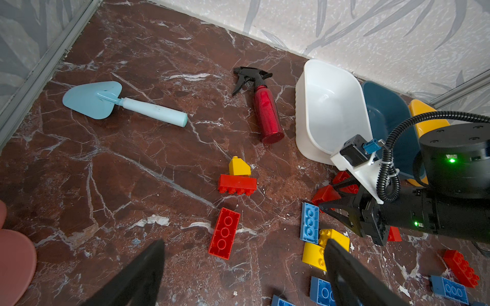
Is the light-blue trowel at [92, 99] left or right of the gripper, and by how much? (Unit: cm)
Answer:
left: 24.0 centimetres
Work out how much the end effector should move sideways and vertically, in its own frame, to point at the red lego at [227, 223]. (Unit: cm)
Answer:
left: 2.5 centimetres; down: 13.2 centimetres
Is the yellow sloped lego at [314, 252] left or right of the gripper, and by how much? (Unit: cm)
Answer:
right: 12.5 centimetres
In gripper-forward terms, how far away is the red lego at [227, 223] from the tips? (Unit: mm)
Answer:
138 millimetres
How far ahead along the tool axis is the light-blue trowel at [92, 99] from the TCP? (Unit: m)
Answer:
0.224 metres
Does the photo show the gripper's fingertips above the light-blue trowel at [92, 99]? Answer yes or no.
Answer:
no
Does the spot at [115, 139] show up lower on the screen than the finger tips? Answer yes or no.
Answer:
no
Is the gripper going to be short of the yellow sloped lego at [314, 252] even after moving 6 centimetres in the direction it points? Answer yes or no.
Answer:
yes
